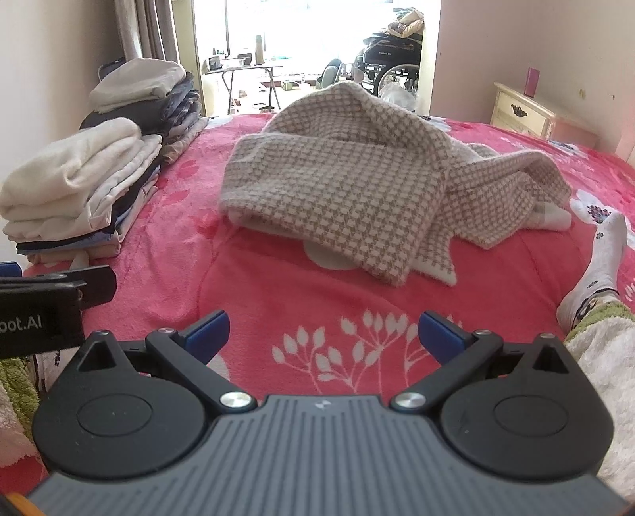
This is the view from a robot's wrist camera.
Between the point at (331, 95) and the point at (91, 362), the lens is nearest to the point at (91, 362).
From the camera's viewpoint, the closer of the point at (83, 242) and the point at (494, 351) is the point at (494, 351).
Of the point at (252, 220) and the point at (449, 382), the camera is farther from the point at (252, 220).
